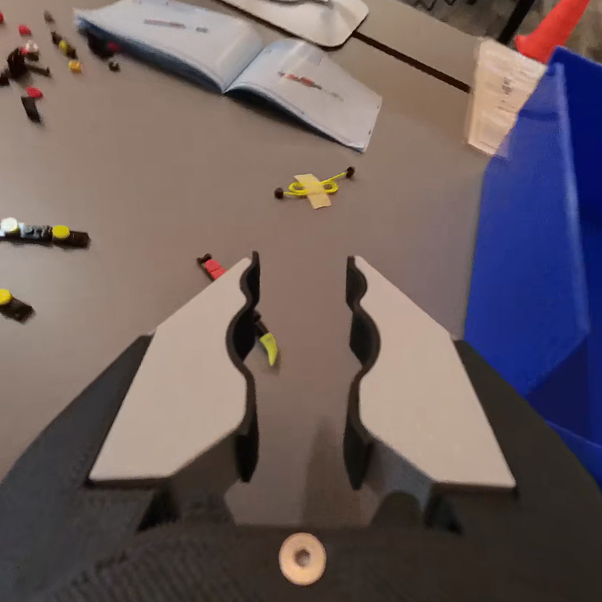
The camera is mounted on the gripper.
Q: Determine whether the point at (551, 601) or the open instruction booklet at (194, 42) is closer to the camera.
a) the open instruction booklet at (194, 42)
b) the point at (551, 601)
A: b
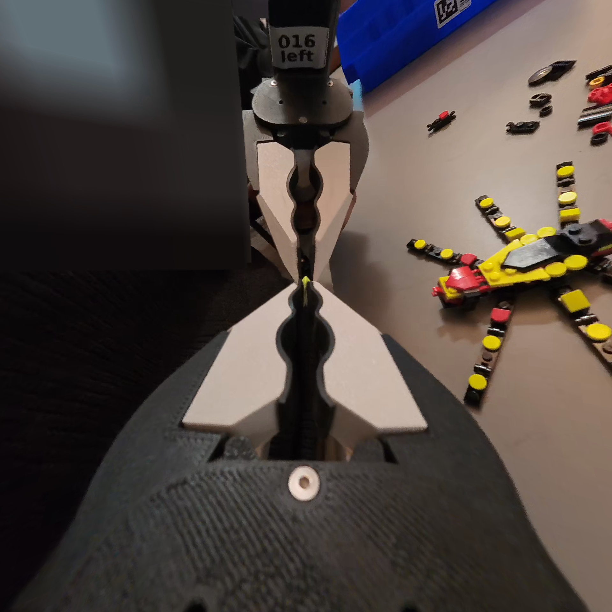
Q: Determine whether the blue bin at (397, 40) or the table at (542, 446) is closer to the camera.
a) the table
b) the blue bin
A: a
